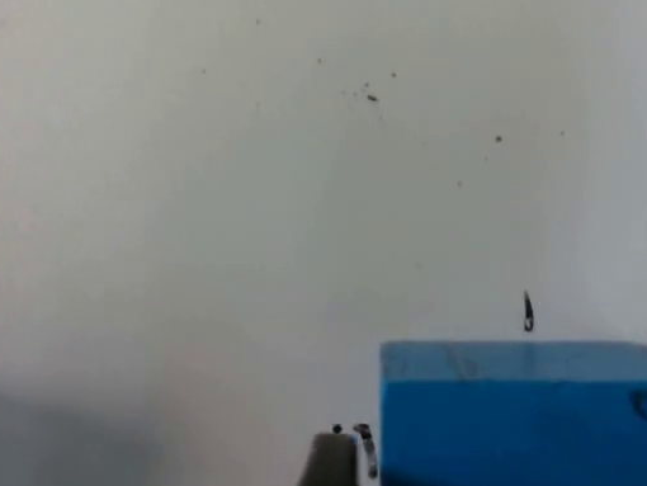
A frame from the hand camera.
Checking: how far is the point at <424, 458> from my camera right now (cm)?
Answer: 10.5
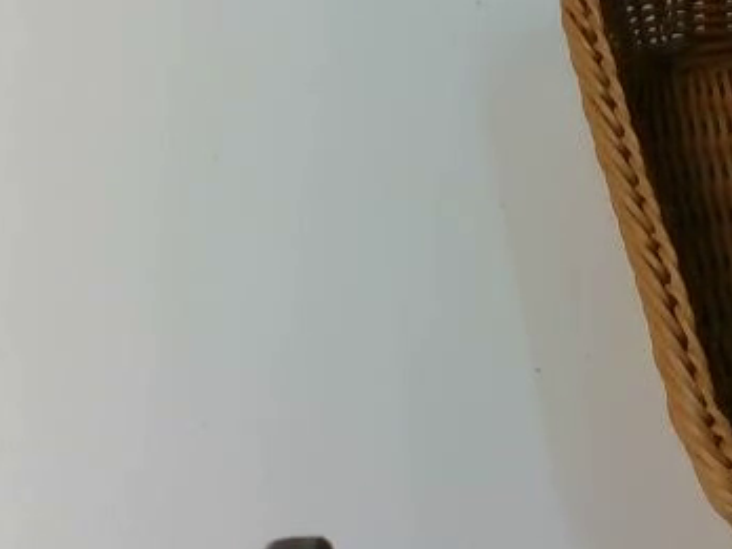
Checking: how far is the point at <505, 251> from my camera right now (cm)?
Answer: 52.8
